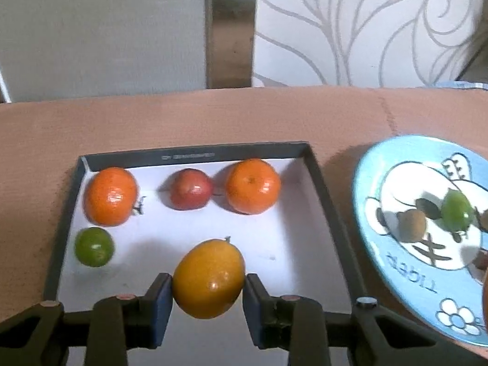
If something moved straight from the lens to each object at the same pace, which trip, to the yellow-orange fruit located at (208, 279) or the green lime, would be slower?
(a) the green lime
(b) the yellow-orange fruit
a
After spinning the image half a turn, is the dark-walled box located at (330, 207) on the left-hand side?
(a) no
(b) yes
b
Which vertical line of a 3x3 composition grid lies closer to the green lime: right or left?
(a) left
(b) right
a
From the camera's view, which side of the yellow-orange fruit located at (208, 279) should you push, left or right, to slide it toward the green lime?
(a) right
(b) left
a
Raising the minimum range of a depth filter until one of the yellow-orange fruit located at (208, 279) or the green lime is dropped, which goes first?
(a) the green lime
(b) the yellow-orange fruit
b
